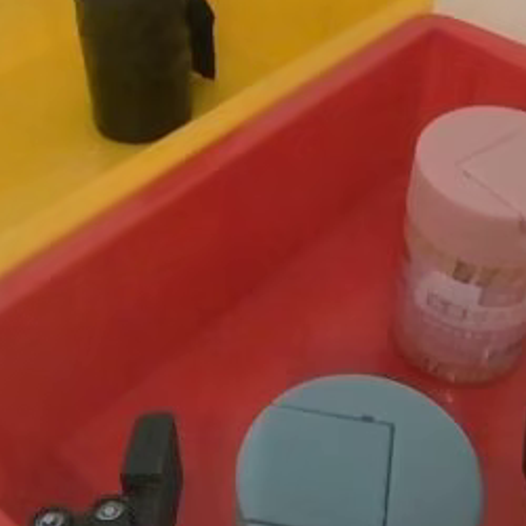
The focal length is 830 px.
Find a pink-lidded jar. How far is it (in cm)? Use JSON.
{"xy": [489, 245], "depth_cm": 22.7}
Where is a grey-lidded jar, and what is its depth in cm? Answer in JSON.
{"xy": [331, 487], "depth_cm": 16.0}
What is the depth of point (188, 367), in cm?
27.7
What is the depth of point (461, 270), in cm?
23.6
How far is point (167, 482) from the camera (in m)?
0.160
